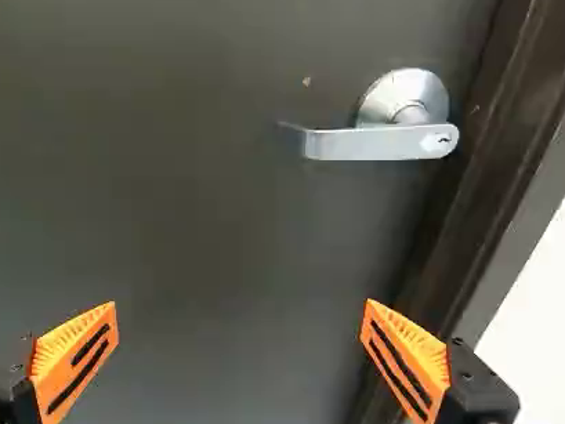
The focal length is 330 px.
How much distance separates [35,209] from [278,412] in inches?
19.05

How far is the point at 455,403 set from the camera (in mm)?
116

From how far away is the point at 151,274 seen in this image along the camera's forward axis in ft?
1.215

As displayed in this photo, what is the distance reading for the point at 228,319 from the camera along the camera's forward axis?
1.387 ft

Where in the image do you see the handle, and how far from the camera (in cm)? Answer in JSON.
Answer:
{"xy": [379, 141], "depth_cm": 28.1}

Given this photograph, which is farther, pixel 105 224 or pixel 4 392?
pixel 105 224

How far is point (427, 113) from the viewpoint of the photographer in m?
0.329

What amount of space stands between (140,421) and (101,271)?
314mm

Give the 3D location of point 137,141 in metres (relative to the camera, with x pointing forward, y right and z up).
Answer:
(0.303, -0.139, 0.068)

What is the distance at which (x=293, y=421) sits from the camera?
55.9 cm

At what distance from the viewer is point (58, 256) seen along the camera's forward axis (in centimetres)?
33.2

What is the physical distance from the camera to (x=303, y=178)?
35.2 centimetres

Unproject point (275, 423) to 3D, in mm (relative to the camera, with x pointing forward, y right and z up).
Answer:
(553, -12, -371)

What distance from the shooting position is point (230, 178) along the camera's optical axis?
0.337 metres

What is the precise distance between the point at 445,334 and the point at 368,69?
291mm

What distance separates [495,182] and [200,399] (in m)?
0.481

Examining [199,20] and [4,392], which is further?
[199,20]
